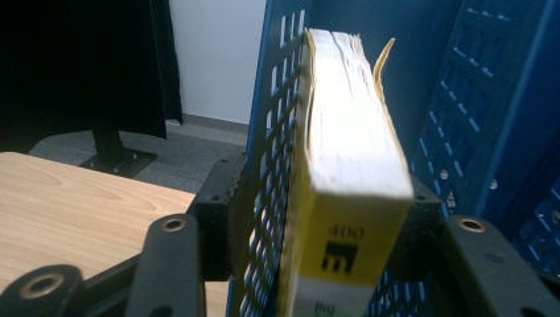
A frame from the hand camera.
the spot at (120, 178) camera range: 0.399 m
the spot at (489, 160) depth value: 0.093 m
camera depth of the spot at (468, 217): 0.071 m
